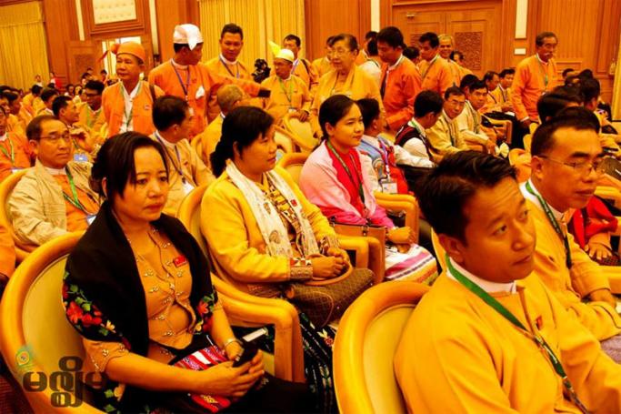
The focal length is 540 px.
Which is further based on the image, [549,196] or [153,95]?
[153,95]

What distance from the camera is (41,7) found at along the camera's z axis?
45.9 feet

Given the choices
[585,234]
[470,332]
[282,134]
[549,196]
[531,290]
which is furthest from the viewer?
[282,134]

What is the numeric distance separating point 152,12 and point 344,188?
10999 mm

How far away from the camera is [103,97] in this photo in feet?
13.7

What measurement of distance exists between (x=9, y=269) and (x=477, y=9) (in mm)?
9383

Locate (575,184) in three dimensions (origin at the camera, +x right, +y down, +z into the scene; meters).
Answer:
(0.88, -0.07, 1.77)

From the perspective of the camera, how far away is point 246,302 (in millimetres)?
1848

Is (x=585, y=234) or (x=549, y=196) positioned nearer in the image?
(x=549, y=196)

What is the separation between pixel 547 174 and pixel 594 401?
77cm

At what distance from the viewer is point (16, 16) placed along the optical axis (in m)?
14.7

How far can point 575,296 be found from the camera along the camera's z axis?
177cm

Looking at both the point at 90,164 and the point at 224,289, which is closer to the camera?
the point at 224,289

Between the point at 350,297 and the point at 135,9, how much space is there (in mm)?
12242

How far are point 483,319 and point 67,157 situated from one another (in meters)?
2.22

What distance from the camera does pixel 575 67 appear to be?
9227 millimetres

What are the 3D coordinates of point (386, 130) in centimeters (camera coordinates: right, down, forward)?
(62, -62, 437)

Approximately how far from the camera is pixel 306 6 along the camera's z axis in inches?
419

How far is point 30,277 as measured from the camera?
55.9 inches

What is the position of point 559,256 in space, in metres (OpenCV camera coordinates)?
(0.82, 0.16, 1.77)

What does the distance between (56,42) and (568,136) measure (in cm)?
1478

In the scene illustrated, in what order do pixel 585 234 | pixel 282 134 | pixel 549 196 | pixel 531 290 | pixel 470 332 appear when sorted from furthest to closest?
1. pixel 282 134
2. pixel 585 234
3. pixel 549 196
4. pixel 531 290
5. pixel 470 332

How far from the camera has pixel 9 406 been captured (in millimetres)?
1747
